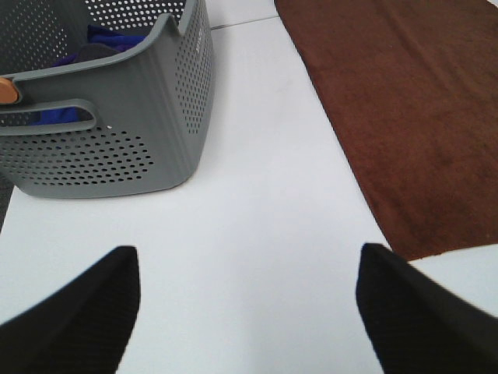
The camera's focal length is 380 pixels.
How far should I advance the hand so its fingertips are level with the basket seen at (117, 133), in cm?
21.5 cm

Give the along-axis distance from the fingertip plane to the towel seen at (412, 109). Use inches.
11.7 in

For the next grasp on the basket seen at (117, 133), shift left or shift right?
left

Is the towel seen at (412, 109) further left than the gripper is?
nope

